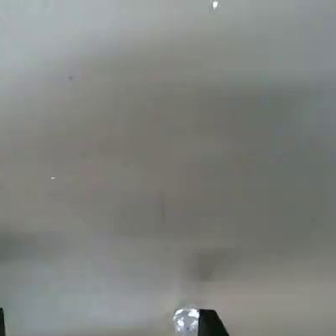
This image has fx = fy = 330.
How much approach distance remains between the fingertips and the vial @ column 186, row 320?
187 millimetres
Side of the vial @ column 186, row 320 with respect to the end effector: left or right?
right
